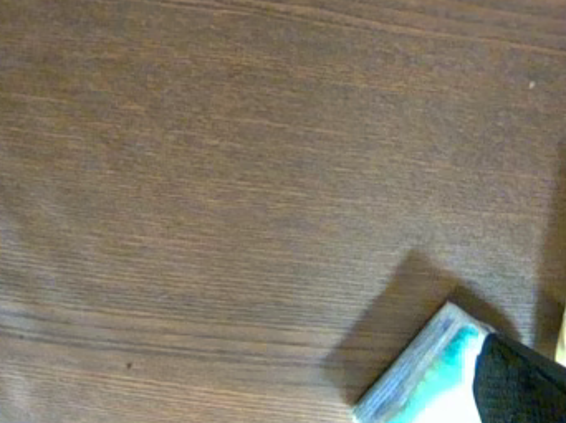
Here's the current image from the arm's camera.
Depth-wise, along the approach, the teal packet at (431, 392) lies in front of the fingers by 10 centimeters.
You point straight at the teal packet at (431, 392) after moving 10 centimeters to the right and 12 centimeters down.
